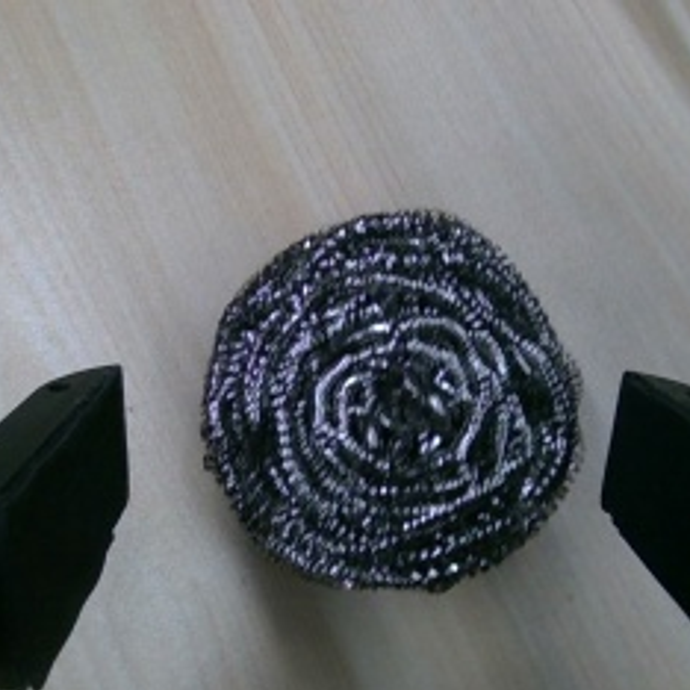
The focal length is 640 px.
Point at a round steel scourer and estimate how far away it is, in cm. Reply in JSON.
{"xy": [393, 390], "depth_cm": 9.1}
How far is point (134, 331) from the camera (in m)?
0.134
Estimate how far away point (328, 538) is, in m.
0.092
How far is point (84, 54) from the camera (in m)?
0.142
